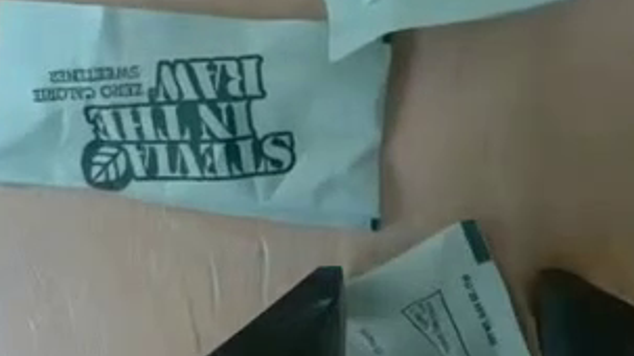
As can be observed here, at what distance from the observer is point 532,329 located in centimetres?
10.7

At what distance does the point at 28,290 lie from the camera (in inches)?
4.81

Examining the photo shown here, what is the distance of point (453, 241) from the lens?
10.4 cm

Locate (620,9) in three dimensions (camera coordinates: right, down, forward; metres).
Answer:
(0.042, -0.023, 0.090)

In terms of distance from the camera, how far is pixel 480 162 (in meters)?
0.10

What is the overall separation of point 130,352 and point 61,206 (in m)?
0.03

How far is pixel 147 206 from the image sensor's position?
11.2cm

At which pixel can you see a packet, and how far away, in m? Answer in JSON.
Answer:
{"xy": [444, 300], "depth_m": 0.106}

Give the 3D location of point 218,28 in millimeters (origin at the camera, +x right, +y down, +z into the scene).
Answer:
(-14, -21, 98)

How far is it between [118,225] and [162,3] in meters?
0.04

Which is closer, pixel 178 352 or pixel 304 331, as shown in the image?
pixel 304 331

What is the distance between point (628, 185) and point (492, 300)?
27 mm

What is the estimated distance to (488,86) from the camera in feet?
0.32

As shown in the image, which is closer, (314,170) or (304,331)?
(304,331)

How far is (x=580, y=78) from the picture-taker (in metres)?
0.09

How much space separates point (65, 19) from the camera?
0.10m
